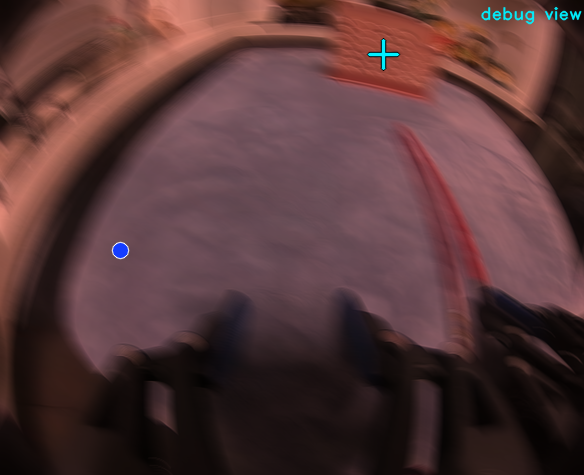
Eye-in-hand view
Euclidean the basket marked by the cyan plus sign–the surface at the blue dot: 16.3 in
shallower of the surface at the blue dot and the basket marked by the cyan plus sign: the surface at the blue dot
